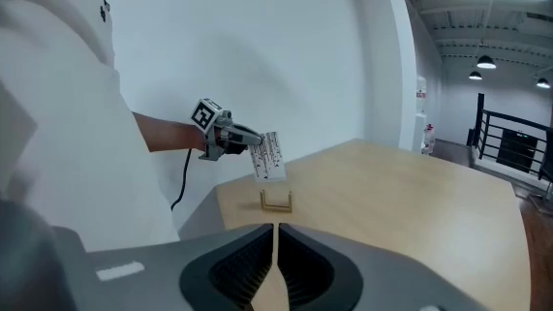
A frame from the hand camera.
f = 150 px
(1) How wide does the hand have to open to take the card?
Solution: 81mm
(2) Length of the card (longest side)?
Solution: 133mm
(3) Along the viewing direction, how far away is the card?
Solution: 399mm
